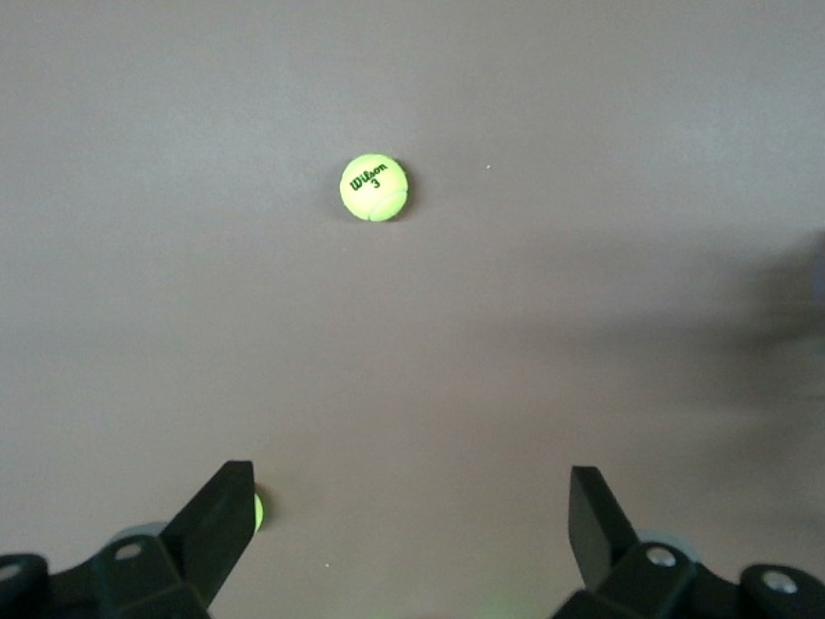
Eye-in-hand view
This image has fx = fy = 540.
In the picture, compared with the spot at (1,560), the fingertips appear higher.
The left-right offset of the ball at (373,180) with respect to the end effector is 0.062 meters left.
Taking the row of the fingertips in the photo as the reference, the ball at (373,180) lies above it.
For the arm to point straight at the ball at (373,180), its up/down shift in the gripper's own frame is 0.141 meters up.
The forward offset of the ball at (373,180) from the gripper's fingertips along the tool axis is 0.375 meters.
